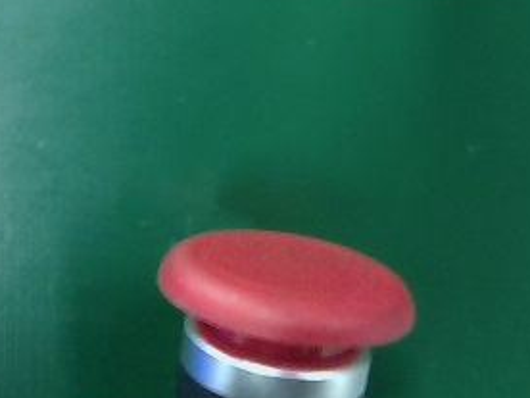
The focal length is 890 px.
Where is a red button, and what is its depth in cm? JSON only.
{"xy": [283, 298], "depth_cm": 12.9}
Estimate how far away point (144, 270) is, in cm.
16.9
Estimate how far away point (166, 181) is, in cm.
16.8
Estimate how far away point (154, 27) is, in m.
0.17
